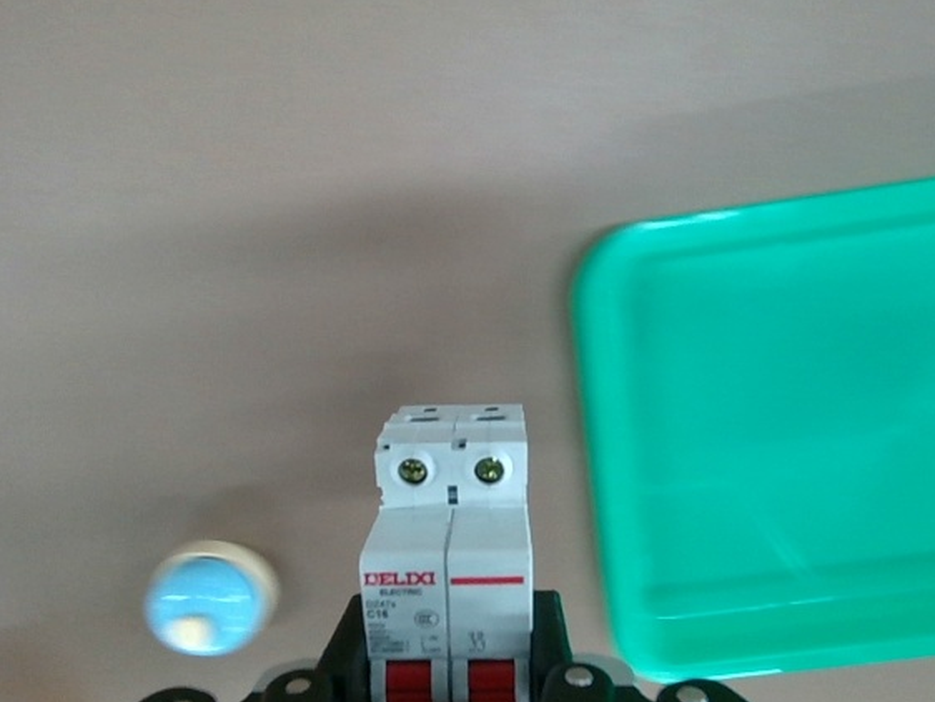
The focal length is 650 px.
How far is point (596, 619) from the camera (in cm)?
39.2
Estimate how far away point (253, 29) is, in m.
0.282
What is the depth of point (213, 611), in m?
0.350
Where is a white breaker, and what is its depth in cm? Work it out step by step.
Position in the image: (446, 563)
Endpoints: (360, 567), (531, 567)
Size in pixels = 531 - 360 = 171 px
True size ≈ 3.6 cm
Distance = focal length * true size / size in pixels = 650 * 3.6 / 171 = 13.7 cm
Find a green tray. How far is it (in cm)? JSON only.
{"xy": [801, 368], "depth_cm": 33.5}
